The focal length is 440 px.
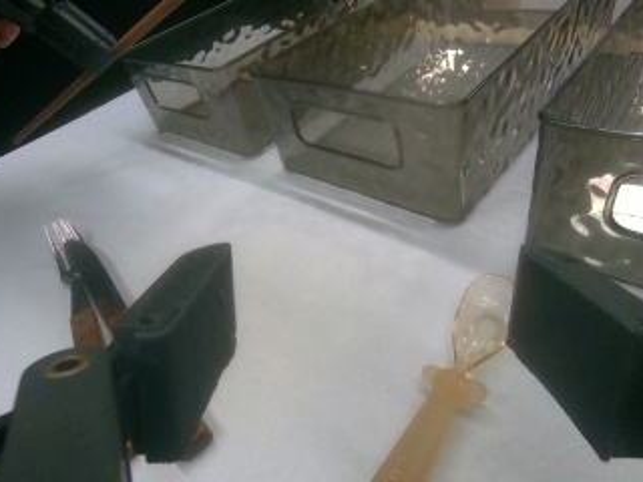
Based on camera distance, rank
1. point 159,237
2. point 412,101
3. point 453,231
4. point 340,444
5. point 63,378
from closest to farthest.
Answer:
point 63,378 → point 340,444 → point 412,101 → point 453,231 → point 159,237

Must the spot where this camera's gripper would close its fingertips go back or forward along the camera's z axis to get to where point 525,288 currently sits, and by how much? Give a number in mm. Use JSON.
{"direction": "back", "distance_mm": 21}

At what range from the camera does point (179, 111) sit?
38.0 centimetres

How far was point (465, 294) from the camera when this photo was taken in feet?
0.710

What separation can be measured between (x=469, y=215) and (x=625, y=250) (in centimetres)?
8.7

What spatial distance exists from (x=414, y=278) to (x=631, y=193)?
0.429ft

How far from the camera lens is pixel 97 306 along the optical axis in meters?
0.256

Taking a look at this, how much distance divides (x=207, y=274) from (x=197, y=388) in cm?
2.0

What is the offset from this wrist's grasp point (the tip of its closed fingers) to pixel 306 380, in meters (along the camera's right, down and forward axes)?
(-0.019, 0.058, 0.089)

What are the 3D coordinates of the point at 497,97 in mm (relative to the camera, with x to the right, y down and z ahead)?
(93, -76, 227)

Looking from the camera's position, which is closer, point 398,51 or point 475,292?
point 475,292

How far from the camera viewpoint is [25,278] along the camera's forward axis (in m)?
0.306

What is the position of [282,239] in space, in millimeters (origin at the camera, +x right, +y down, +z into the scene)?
(-25, -1, 278)

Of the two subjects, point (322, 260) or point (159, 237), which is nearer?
point (322, 260)

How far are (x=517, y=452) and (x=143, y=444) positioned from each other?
0.472ft

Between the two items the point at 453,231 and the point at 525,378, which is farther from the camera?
the point at 453,231

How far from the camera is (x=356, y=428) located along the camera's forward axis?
18.0 cm

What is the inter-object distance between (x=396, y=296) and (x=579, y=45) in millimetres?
237

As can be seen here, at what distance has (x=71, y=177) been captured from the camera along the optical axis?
15.93 inches

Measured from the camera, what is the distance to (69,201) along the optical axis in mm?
372

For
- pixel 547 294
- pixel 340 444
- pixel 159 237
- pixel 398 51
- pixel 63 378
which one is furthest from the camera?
pixel 398 51

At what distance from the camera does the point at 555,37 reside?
10.36 inches

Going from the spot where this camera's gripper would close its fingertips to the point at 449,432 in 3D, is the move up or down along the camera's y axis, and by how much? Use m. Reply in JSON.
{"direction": "down", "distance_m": 0.069}

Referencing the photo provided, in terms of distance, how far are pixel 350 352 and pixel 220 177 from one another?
0.656 feet

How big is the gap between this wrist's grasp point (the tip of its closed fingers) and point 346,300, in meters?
0.122

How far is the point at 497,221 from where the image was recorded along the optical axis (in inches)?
9.80

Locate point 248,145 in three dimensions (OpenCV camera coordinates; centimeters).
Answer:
(-5.9, -7.7, 35.4)
